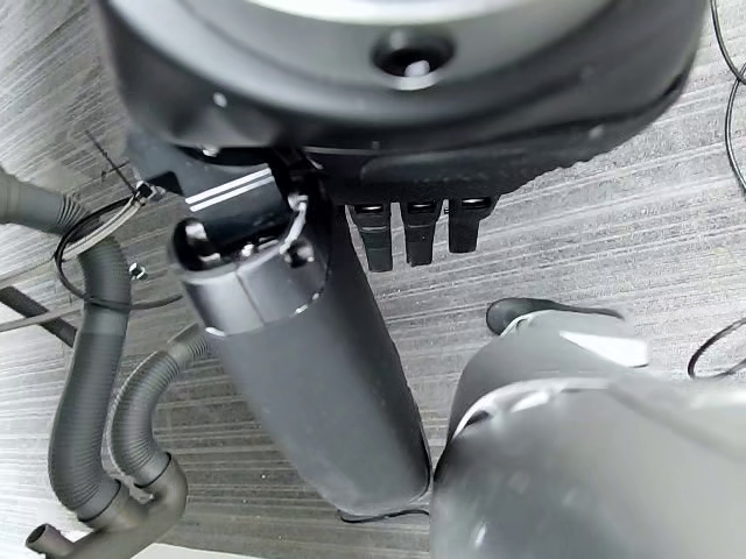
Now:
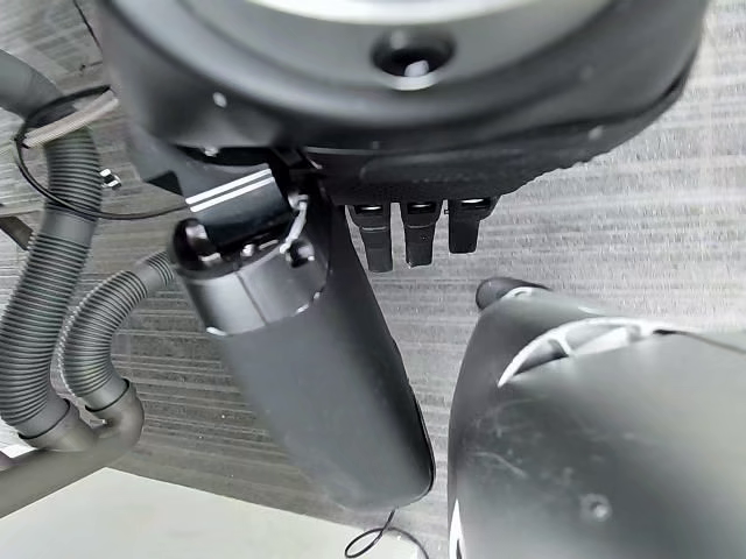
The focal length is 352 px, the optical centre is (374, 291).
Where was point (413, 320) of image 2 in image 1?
[429, 353]
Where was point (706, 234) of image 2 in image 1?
[700, 224]
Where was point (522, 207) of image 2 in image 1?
[513, 229]
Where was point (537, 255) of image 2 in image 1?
[538, 271]
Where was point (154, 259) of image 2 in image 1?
[182, 336]
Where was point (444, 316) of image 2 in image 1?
[460, 344]
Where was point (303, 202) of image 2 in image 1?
on the gripper
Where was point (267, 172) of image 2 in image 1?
on the gripper
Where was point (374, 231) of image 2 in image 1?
on the gripper
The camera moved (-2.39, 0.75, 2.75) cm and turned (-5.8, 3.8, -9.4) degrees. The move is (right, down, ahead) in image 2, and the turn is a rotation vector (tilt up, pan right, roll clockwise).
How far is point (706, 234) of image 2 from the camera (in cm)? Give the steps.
Same point in image 1: (700, 224)
Lens distortion: small
Without the rotation = (700, 224) rotated by (5.8, -3.8, 9.4) degrees = (673, 242)
Shift in x = 673 - 706 = -33 px
Pixels from centre = 673 - 374 = 299 px
Depth = (focal length · move right - pixels from centre · move ahead) / shift = (352 · (-2.39) - 299 · 2.75) / (-33) = (-841.28 - 822.25) / (-33) = -1663.53 / (-33) = 50.4 cm
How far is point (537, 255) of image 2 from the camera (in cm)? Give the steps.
Same point in image 1: (538, 271)
Lens distortion: small
Without the rotation = (538, 271) rotated by (5.8, -3.8, 9.4) degrees = (515, 261)
Shift in x = 515 - 537 = -22 px
Pixels from centre = 515 - 374 = 141 px
Depth = (focal length · move right - pixels from centre · move ahead) / shift = (352 · (-2.39) - 141 · 2.75) / (-22) = (-841.28 - 387.75) / (-22) = -1229.03 / (-22) = 55.9 cm
